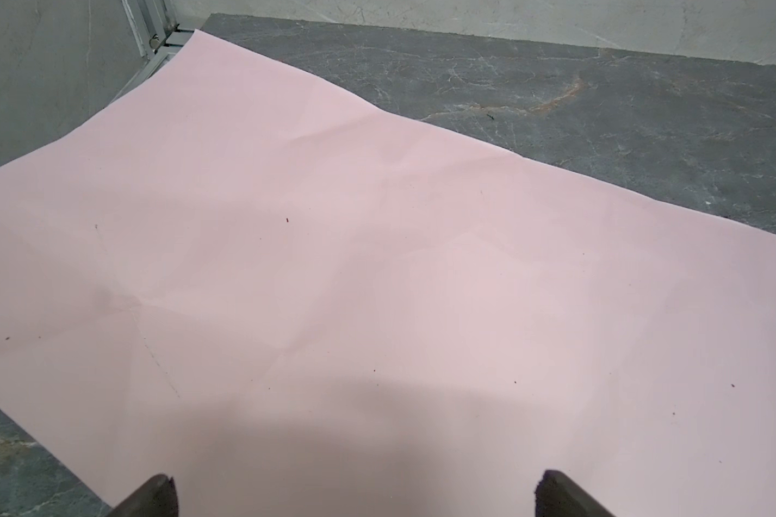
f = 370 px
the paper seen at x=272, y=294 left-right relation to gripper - Left.
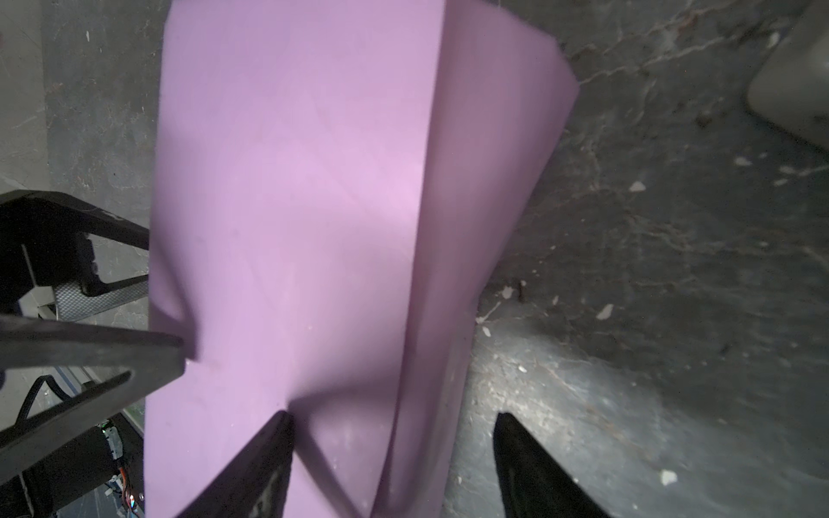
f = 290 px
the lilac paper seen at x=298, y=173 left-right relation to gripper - Left.
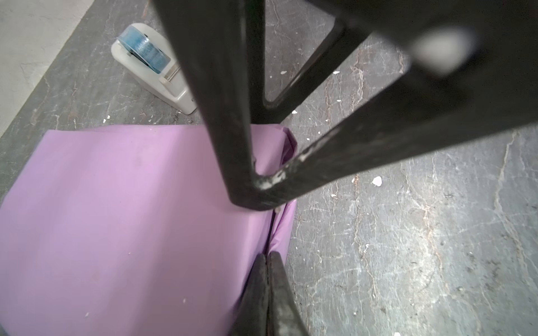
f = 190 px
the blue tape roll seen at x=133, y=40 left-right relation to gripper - Left.
